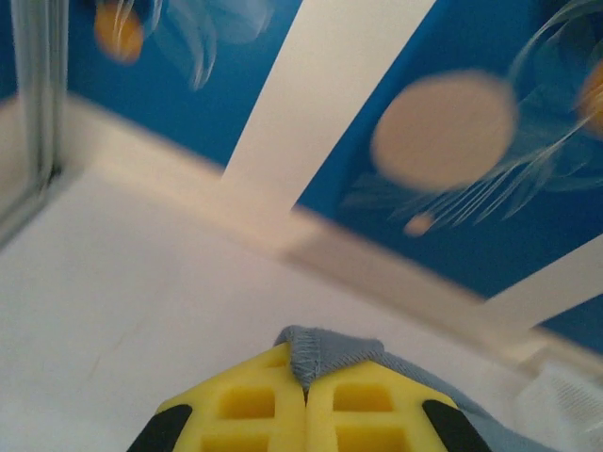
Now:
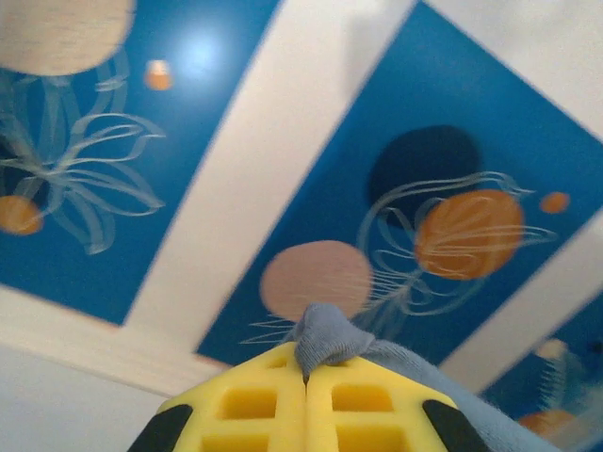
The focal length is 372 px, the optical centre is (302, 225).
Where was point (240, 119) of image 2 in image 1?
out of view
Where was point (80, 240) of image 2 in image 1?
[181, 72]
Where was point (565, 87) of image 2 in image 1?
out of view
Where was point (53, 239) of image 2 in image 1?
[155, 66]
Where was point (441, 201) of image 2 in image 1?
out of view
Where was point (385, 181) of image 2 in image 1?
out of view
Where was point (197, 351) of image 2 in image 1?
[296, 207]
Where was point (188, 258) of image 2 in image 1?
[296, 95]
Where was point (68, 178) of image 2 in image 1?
out of view
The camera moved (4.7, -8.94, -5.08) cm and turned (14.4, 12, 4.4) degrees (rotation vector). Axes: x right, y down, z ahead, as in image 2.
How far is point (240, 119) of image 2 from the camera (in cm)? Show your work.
Match in image 1: out of view, so can't triangulate
Depth ~ 45.1 cm
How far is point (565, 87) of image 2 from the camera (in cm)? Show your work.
Match in image 1: out of view, so can't triangulate
Depth ~ 45.0 cm
